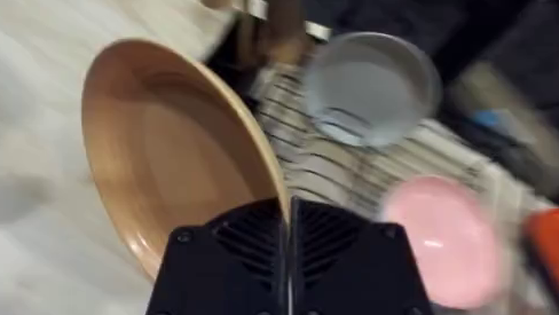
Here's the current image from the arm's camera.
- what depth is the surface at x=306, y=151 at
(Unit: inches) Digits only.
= 23.7
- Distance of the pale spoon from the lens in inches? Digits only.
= not in frame
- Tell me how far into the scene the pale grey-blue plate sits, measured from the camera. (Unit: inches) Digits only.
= 22.5
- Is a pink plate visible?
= yes
